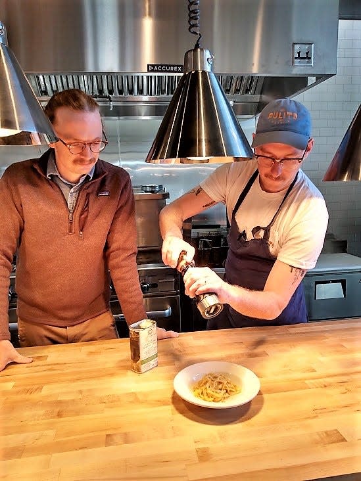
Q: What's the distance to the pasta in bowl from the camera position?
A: ~1.79 meters
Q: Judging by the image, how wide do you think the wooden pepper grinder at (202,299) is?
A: ~0.06 meters
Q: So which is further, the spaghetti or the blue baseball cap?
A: the blue baseball cap
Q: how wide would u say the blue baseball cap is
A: ~0.19 meters
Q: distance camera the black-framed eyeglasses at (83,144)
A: ~2.16 meters
